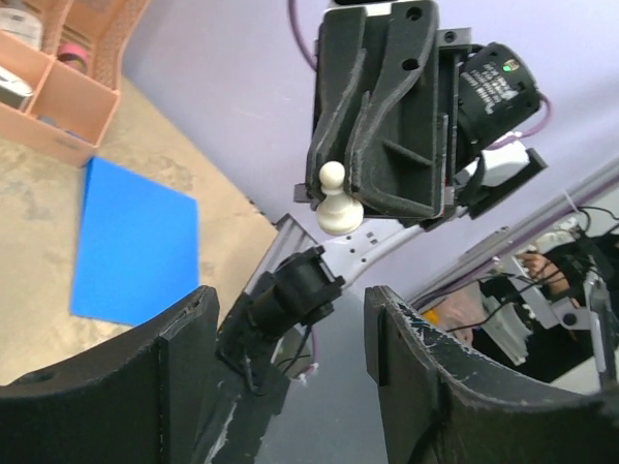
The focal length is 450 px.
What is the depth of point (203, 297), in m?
0.13
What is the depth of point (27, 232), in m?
0.46
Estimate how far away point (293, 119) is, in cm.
80.6
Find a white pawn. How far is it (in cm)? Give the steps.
Location: (339, 211)
Endpoints: (339, 163), (339, 235)
Size in pixels = 235 - 163 = 72 px
True size: about 2.3 cm
Distance from the camera = focal length * true size / size in pixels = 450 * 2.3 / 72 = 14.4 cm
